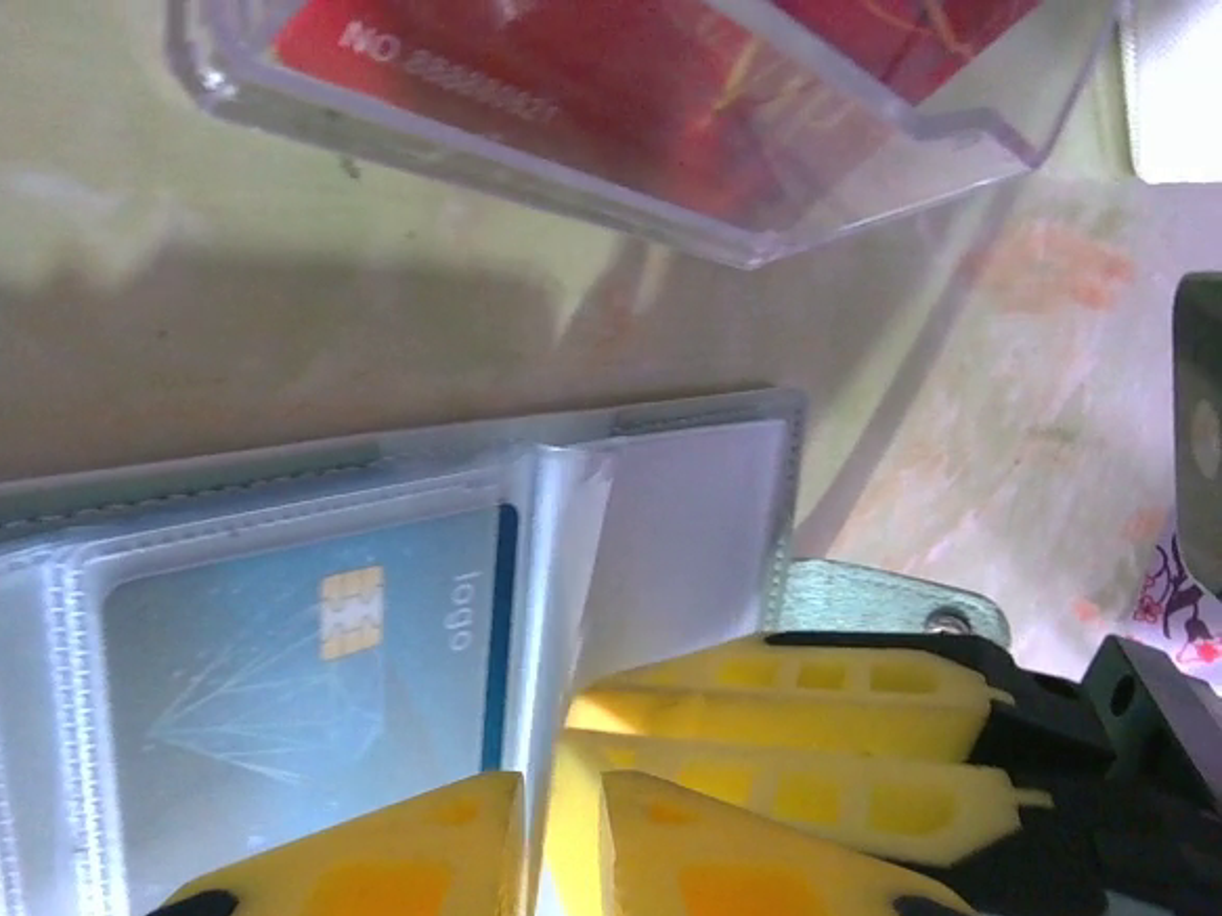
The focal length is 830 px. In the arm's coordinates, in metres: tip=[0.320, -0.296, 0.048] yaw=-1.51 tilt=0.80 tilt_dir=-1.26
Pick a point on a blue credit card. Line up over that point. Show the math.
Blue credit card: at (302, 667)
Where the gripper would land: (431, 676)
Error right in the picture ≈ -0.018 m
Error up in the picture ≈ 0.009 m
Picture right, in the arm's axes = (cos(yaw), sin(yaw)) = (cos(-1.51), sin(-1.51)) = (0.061, -0.998)
Picture up, in the arm's axes = (-sin(yaw), cos(yaw)) = (0.998, 0.061)
Move = error right · picture right + error up · picture up = -0.018 · (0.061, -0.998) + 0.009 · (0.998, 0.061) = (0.008, 0.019) m
Goal = tip + move = (0.320, -0.296) + (0.008, 0.019) = (0.328, -0.277) m
Length of the move = √(0.008² + 0.019²) = 0.021 m
Lined up before the move (within 0.02 m)? 0.021 ≥ 0.02, so no
